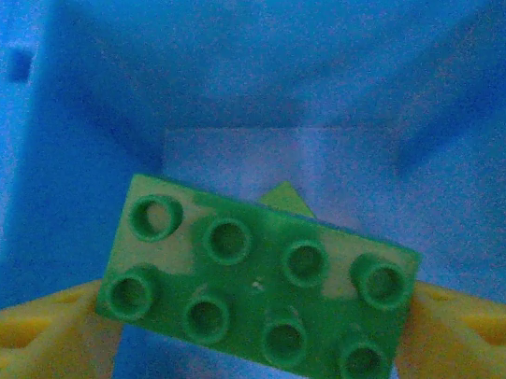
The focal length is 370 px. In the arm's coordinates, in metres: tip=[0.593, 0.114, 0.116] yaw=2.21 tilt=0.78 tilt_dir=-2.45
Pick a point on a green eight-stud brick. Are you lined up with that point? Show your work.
Green eight-stud brick: pixel (260, 294)
Spot straight below the gripper: (252, 298)
Error right in the picture ~ 0.003 m
Error up in the picture ~ 0.002 m
Picture right, in the arm's axes = (cos(yaw), sin(yaw)) = (cos(2.21), sin(2.21)) = (-0.597, 0.803)
Picture up, in the arm's axes = (-sin(yaw), cos(yaw)) = (-0.803, -0.597)
Move = error right * picture right + error up * picture up = 0.003 * (-0.597, 0.803) + 0.002 * (-0.803, -0.597) = (-0.003, 0.001) m
Target = tip + move = (0.593, 0.114) + (-0.003, 0.001) = (0.590, 0.115) m
Length of the move = sqrt((-0.003)**2 + 0.001**2) = 0.003 m
Lined up (within 0.02 m)? 0.003 < 0.02, so yes
